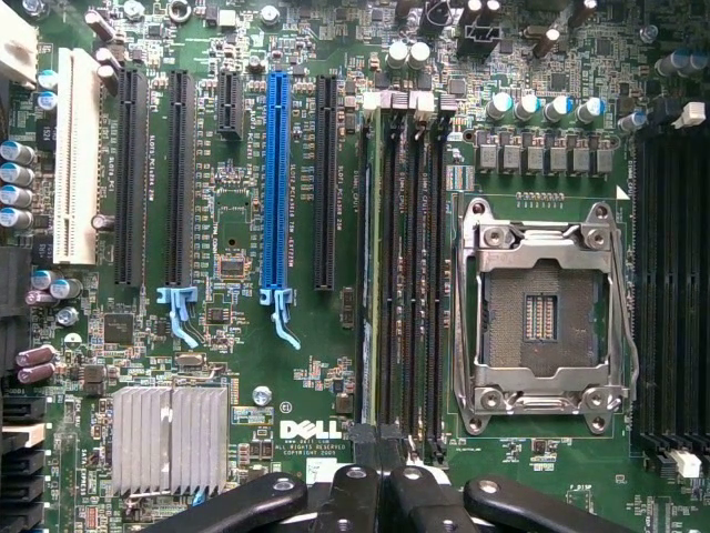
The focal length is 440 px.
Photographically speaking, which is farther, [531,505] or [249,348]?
[249,348]

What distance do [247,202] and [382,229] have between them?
0.060 m

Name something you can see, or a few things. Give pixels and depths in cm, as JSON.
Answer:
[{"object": "CPU socket", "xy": [544, 311], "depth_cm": 19.3}, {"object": "ram", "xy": [375, 278], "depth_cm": 18.7}]

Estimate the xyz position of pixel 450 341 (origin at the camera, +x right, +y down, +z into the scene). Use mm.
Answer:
(42, 31, 192)

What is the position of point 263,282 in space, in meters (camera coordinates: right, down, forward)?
(-0.038, 0.005, 0.183)

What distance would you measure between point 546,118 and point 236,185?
0.142 metres

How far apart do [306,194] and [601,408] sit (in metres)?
0.160

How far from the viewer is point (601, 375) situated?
0.191 metres

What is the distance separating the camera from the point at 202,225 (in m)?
0.190

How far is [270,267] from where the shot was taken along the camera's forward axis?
0.600 ft

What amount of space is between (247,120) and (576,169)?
0.146 m

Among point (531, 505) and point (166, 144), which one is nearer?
point (531, 505)

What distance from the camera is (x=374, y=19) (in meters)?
0.193

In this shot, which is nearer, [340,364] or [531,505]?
[531,505]

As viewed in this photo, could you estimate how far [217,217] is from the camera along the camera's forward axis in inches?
7.47

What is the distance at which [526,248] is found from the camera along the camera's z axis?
0.614 feet

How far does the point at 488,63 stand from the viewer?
196mm

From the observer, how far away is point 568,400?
0.190 m
